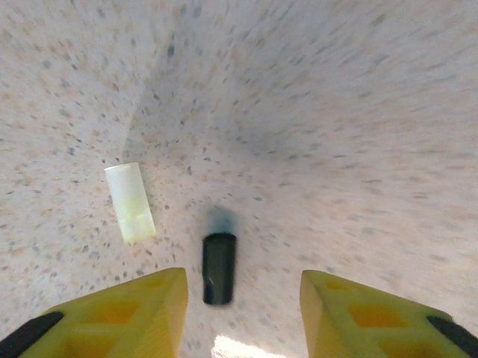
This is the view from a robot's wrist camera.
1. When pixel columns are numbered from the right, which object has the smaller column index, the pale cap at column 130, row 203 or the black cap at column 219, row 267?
the black cap
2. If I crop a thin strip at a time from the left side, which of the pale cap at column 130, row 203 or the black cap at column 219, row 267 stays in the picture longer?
the black cap
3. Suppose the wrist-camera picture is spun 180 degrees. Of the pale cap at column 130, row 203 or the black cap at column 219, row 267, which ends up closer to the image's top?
the black cap
